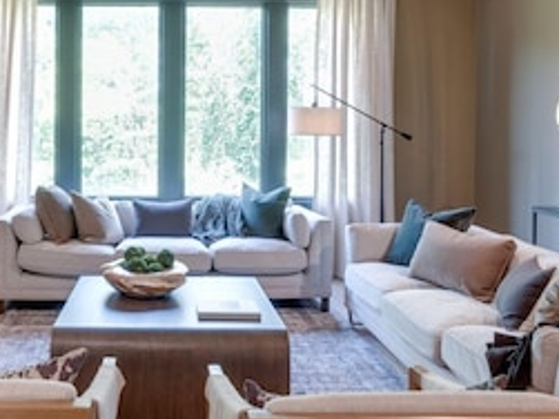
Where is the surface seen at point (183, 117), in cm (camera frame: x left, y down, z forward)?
(83, -80, 578)

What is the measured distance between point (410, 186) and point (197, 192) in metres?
1.89

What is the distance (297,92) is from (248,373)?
341 cm

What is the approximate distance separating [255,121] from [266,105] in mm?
166

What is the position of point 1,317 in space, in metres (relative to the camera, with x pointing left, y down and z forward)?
(1.87, 0.72, 4.44)

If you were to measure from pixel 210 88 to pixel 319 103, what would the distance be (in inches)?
36.8

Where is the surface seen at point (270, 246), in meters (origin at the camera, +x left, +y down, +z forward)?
(0.09, 0.24, 4.91)

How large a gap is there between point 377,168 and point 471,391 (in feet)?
14.8

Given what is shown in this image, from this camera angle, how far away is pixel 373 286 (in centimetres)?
406

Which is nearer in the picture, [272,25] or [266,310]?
[266,310]

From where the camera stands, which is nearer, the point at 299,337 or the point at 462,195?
the point at 299,337

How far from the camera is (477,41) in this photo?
619cm

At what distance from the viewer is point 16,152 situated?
5.37m

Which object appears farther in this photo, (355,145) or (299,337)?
(355,145)

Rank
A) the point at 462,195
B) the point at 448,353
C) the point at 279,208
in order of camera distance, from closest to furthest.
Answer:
the point at 448,353 → the point at 279,208 → the point at 462,195

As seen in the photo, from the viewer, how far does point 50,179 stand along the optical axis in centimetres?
562

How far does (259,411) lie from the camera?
57.3 inches

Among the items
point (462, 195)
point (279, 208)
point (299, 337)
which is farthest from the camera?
point (462, 195)

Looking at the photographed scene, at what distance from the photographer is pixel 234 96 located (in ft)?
19.2

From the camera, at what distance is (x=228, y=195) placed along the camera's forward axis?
5596 millimetres

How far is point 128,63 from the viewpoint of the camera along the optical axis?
565cm

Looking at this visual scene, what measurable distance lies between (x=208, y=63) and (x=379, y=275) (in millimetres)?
2573

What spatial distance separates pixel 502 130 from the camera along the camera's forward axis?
588 cm
